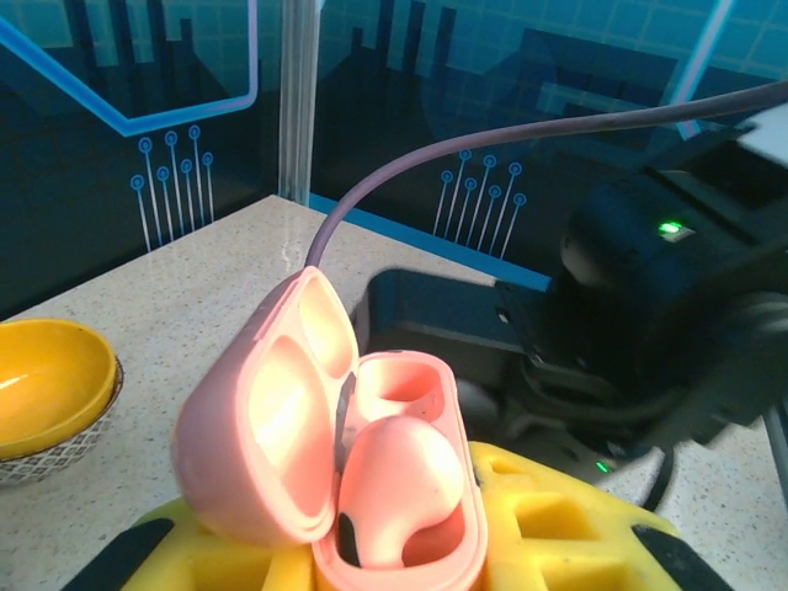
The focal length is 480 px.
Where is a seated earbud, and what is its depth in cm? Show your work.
Pixel: (400, 486)
Opposite edges: (340, 492), (462, 492)
Size in the image = 462 − 340 = 122 px
Physical size ≈ 1.5 cm
Distance from the camera = focal length × physical size / size in the image = 480 × 1.5 / 122 = 5.9 cm
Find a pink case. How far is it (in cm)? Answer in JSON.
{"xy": [253, 440], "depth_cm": 4.8}
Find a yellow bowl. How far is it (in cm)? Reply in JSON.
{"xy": [58, 369], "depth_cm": 35.9}
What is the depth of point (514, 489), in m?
0.068
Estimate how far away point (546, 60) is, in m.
0.574
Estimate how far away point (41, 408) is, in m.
0.343
